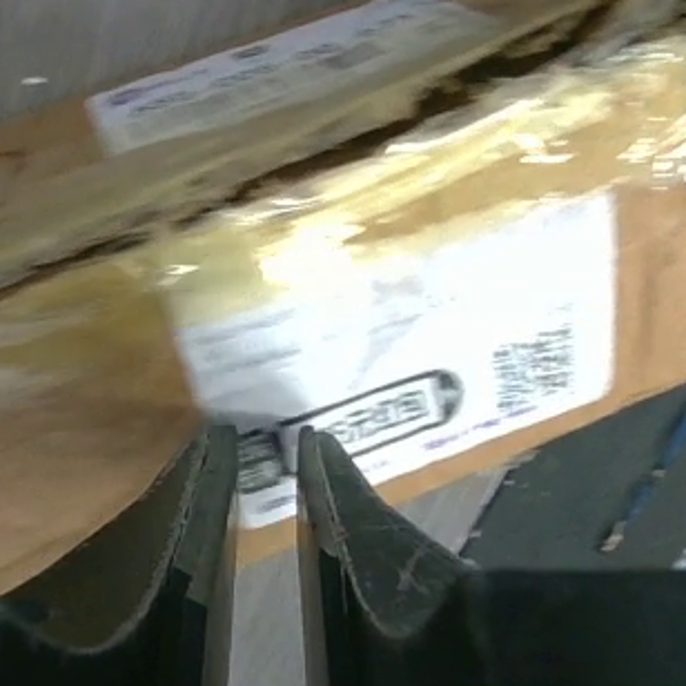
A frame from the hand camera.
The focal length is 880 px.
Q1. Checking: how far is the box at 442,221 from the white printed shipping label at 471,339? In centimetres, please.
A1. Straight line: 2.3 cm.

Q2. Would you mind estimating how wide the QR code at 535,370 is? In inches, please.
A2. I'd put it at 0.6 in.

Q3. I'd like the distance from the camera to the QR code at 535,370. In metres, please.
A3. That's 0.159 m.

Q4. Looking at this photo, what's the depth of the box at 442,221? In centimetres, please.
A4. I'd say 13.9 cm.

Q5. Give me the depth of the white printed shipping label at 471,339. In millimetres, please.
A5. The camera is 151 mm from the white printed shipping label at 471,339.

